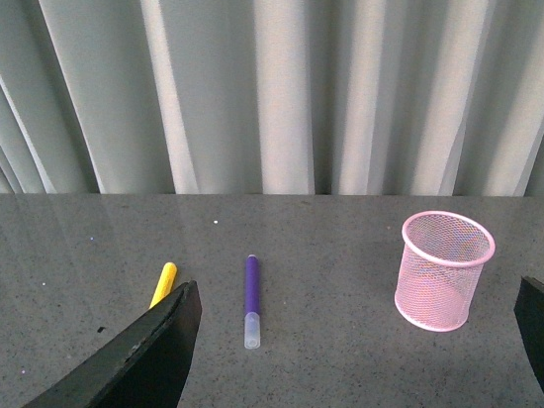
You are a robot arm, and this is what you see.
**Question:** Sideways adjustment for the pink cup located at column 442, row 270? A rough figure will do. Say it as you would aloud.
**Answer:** right by eleven centimetres

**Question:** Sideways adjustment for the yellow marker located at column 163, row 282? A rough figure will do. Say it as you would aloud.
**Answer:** left by eighteen centimetres

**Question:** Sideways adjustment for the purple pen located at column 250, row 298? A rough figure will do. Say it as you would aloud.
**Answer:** left by eight centimetres

